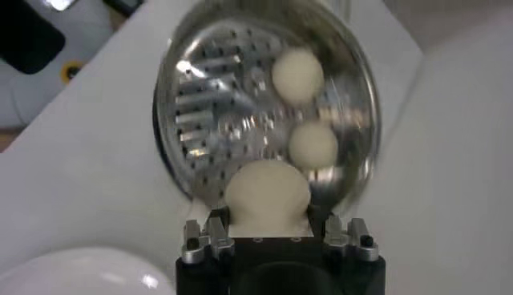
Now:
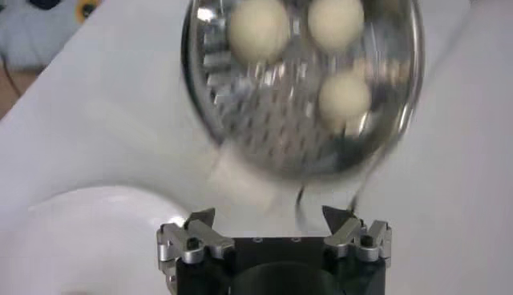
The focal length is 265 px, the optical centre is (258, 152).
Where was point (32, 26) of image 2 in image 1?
[15, 89]
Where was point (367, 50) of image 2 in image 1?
[331, 102]
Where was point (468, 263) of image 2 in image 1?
out of view
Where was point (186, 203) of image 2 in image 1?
[163, 260]
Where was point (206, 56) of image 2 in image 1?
[177, 116]
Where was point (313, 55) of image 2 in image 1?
[280, 109]
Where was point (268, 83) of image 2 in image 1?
[239, 135]
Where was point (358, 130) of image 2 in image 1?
[329, 175]
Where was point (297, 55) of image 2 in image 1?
[265, 109]
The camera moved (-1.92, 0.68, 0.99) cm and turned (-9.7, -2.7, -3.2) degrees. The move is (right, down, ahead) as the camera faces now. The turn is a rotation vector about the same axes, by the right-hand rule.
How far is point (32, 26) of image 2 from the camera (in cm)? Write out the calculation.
In image 1: (15, 89)
Lens distortion: small
With the camera's turn undone = (15, 89) rotated by (9.7, 2.7, 3.2) degrees = (29, 29)
Disparity in x = 29 - 32 = -3 px, too small to triangulate
Depth ≈ 75.6 cm
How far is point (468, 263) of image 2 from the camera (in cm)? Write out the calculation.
In image 1: out of view, so can't triangulate
Depth ≈ 62.3 cm
